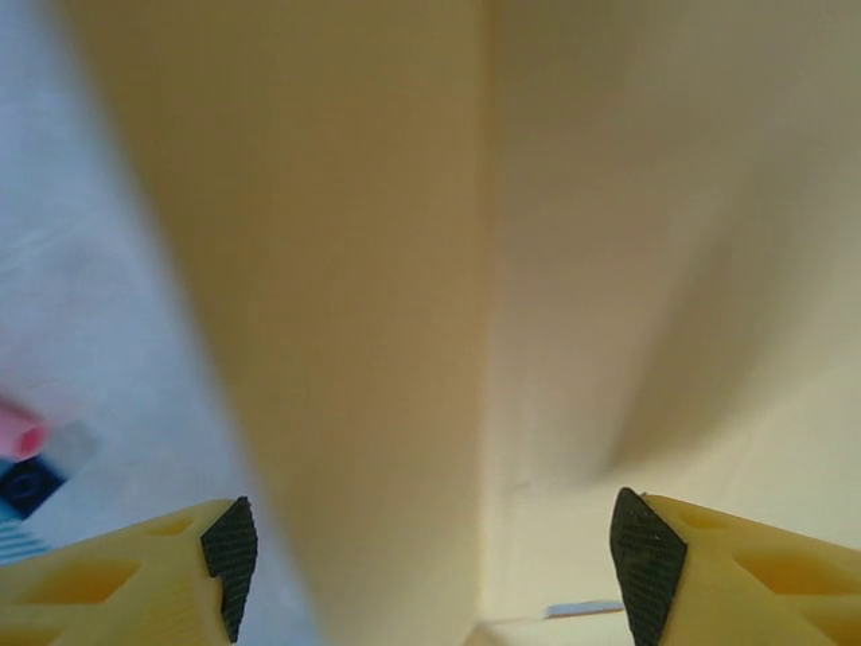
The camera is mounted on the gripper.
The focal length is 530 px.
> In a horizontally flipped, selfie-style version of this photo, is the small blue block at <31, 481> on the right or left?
right
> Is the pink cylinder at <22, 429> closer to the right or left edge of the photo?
left
